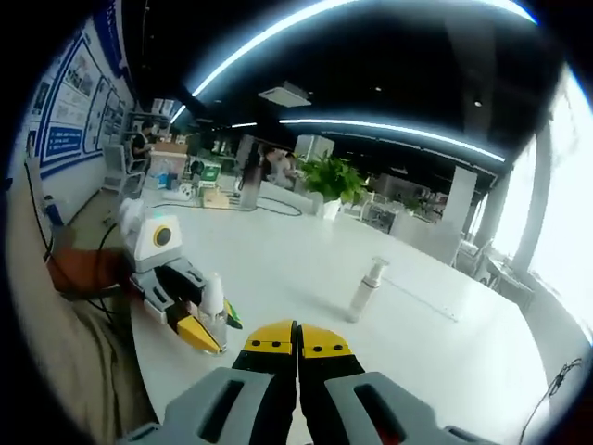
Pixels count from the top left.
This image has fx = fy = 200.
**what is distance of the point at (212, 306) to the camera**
About 6.4 inches

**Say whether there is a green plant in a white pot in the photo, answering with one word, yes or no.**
Yes

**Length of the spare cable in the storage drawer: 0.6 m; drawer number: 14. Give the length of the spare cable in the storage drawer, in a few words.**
0.6 m

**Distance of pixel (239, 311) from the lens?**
About 10.6 inches

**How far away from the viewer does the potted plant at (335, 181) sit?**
About 35.7 inches

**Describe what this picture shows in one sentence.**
A wide-angle view from a gripper shows a white table in an office with small clear bottles, a potted plant and another gripper device on it, while people sit in the background.

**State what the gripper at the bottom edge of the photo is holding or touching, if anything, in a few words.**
Nothing.

